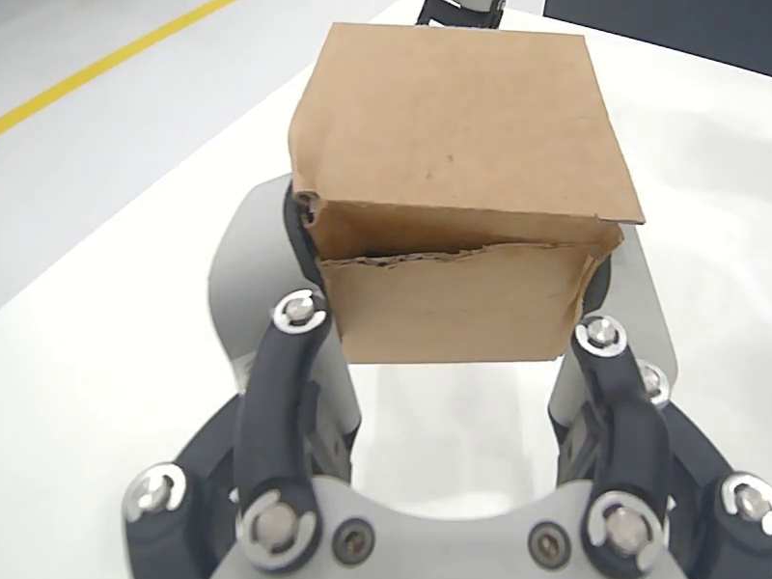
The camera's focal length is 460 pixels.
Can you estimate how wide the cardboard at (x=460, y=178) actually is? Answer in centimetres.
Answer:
7.3
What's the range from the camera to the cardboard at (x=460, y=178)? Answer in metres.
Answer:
0.101
